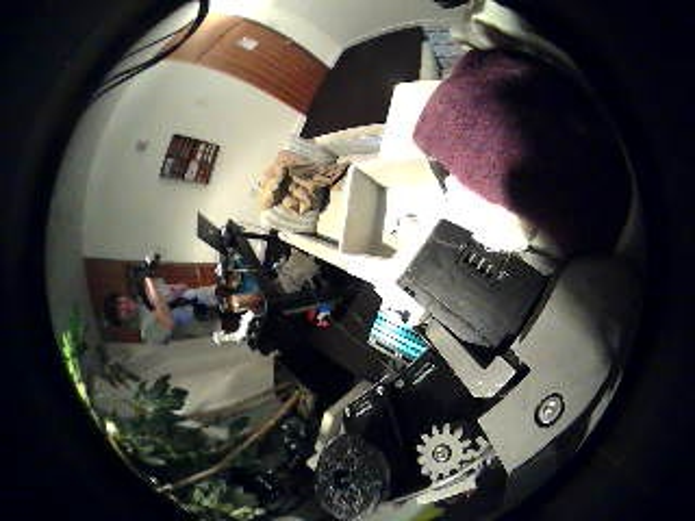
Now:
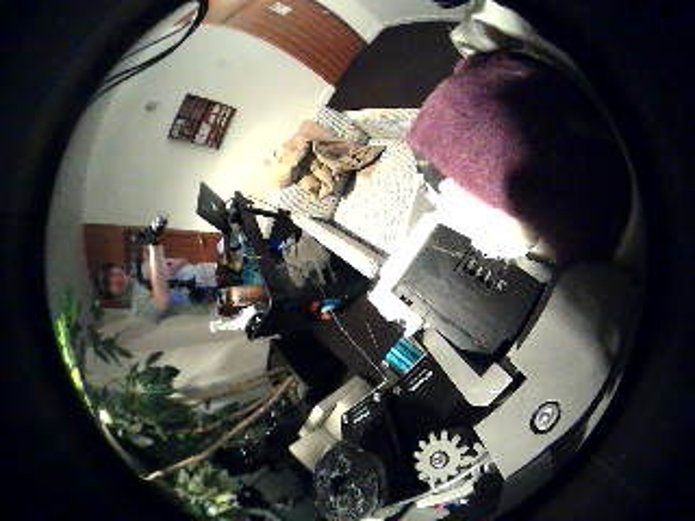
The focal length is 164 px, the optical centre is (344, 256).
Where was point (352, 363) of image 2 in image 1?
[356, 367]
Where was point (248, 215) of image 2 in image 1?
[242, 239]
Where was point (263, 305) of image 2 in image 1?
[260, 308]
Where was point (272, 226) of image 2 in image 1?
[265, 251]
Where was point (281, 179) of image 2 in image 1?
[265, 202]
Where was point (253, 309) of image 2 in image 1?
[251, 313]
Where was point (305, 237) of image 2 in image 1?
[294, 252]
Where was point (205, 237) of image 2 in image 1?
[202, 268]
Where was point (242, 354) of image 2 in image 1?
[249, 378]
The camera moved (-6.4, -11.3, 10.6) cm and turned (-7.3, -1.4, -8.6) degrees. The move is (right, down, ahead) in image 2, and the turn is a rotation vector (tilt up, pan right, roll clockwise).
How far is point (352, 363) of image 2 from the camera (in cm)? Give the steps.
Same point in image 1: (356, 367)
Lens distortion: too large to triangulate
Depth ≈ 127.8 cm
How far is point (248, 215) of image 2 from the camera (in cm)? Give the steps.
Same point in image 1: (242, 239)
Lens distortion: too large to triangulate
Depth ≈ 98.5 cm
